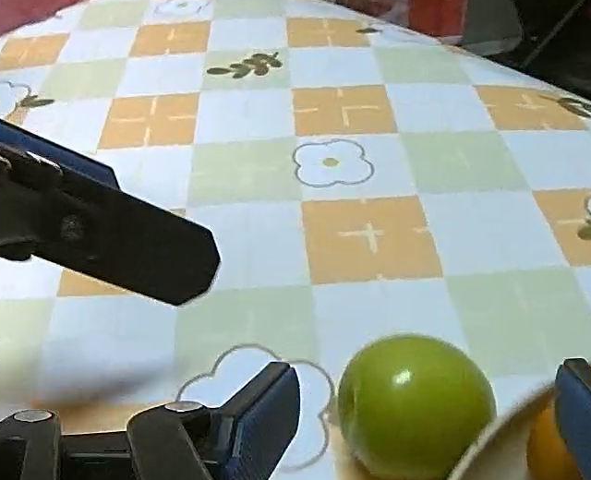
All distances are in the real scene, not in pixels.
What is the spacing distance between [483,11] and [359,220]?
129.6 centimetres

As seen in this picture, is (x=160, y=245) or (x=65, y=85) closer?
(x=160, y=245)

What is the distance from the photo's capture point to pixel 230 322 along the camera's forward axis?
271 mm

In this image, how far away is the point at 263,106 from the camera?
1.291ft

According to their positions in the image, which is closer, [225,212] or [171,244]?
[171,244]

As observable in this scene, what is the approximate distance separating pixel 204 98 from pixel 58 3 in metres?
0.637

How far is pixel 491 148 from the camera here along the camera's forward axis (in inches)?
13.83

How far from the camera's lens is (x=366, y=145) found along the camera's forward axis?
35.8 centimetres

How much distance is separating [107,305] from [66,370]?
36 mm

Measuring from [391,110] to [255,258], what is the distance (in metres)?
0.138

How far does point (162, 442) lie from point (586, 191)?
0.284 m

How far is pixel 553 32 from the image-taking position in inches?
47.43

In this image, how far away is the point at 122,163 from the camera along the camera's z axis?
1.176ft

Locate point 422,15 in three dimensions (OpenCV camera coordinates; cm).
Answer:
(20.2, -37.2, 108.8)

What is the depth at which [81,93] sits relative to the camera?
420 millimetres

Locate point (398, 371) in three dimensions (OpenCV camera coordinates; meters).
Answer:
(0.029, 0.038, 0.195)

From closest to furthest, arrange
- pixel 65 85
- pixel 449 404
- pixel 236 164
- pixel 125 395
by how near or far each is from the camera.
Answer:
pixel 449 404
pixel 125 395
pixel 236 164
pixel 65 85

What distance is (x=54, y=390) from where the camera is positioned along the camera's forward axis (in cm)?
25.0

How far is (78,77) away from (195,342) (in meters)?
0.251

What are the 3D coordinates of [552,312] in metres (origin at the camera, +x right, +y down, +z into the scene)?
(0.102, 0.030, 0.262)

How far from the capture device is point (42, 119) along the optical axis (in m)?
0.400

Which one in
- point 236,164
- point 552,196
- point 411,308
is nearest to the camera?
point 411,308

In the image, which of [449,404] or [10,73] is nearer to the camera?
[449,404]
